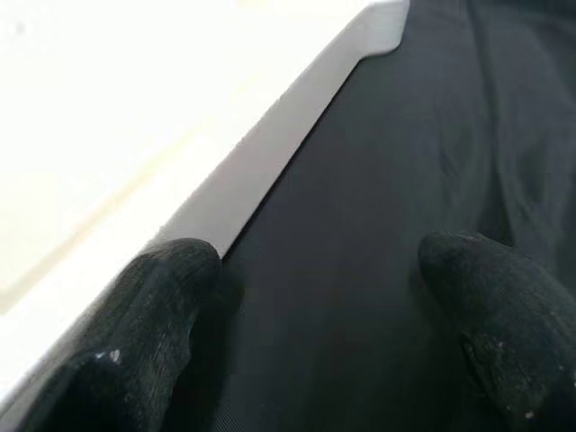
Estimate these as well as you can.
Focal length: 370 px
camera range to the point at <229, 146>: 0.109 metres
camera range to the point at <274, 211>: 0.137 metres
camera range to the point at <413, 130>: 0.173 metres
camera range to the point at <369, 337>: 0.106 metres
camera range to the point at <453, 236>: 0.090 metres
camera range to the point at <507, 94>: 0.188 metres
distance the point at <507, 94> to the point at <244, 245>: 0.160 metres
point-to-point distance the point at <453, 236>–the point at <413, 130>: 0.096 metres
